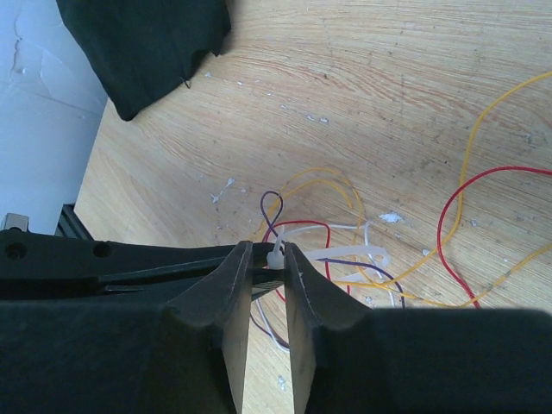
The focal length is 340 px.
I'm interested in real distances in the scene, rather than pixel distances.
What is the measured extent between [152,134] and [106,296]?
0.404 metres

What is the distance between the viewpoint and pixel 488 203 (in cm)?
21.0

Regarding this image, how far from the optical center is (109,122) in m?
0.602

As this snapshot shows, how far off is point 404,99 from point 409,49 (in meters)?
0.039

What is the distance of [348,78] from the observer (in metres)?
0.288

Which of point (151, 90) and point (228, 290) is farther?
point (151, 90)

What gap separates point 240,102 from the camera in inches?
14.79

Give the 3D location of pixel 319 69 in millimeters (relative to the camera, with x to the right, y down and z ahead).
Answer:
(38, -128, 309)

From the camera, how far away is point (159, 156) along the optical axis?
47.4 centimetres

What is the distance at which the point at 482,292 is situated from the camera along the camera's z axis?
206 mm

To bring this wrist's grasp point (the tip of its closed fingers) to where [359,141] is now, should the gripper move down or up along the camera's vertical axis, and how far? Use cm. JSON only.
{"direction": "up", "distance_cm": 7.2}

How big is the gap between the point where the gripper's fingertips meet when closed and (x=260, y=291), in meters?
0.031

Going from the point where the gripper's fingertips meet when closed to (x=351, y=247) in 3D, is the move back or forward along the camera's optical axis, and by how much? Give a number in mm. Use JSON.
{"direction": "forward", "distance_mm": 115}

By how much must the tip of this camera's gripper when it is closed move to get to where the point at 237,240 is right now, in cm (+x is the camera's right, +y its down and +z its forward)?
(-3.6, 1.4, 20.1)

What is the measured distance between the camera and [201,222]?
1.292ft

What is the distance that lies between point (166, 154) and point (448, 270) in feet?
1.236

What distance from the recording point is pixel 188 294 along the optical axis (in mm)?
86

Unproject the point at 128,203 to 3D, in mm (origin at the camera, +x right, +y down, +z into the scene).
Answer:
(-229, -9, 515)

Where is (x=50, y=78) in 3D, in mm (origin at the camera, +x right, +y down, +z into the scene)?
(-406, -232, 598)

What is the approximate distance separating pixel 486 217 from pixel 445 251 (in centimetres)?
3.2

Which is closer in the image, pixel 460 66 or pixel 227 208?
pixel 460 66

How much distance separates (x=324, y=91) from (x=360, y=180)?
9.2 cm

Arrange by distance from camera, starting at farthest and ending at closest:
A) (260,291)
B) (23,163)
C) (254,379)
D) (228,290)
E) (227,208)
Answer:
(23,163) > (227,208) > (254,379) > (260,291) > (228,290)

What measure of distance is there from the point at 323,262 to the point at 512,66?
187mm

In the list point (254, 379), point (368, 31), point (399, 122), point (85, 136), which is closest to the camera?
point (399, 122)

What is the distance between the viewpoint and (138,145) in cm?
51.8

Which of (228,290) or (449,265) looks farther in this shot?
(449,265)
